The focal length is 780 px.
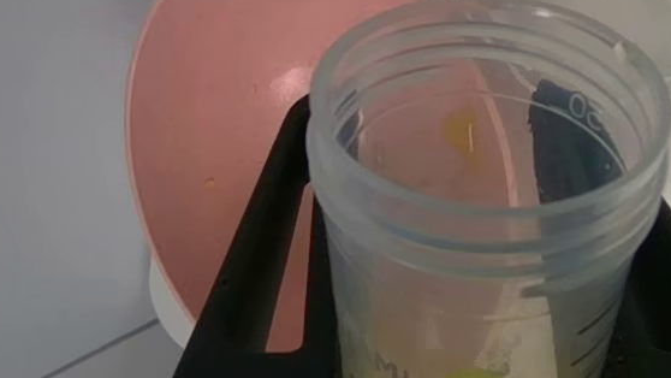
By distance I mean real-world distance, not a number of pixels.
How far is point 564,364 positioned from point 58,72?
0.278 m

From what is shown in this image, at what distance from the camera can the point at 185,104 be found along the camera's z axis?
0.896ft

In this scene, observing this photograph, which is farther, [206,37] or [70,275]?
[70,275]

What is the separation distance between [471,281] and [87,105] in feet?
0.945

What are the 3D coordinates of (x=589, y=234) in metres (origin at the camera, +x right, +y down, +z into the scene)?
(0.026, 0.005, 0.078)

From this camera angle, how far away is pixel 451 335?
0.274ft

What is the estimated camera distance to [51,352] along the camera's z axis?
38.9 centimetres

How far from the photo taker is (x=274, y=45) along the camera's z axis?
0.271 metres

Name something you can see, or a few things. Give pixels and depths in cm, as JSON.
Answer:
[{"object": "pink bowl", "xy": [218, 112], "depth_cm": 28.1}]

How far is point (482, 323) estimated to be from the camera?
82 millimetres

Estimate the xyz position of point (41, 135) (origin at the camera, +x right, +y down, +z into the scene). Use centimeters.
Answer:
(-12.1, -2.2, 32.5)

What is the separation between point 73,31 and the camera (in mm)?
314

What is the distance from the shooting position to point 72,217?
0.360 m

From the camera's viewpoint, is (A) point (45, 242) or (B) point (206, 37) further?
(A) point (45, 242)

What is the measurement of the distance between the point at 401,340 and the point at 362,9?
0.185 m

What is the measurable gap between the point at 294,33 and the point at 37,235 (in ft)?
0.523

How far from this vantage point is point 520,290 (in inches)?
3.12

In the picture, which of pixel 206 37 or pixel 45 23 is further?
pixel 45 23
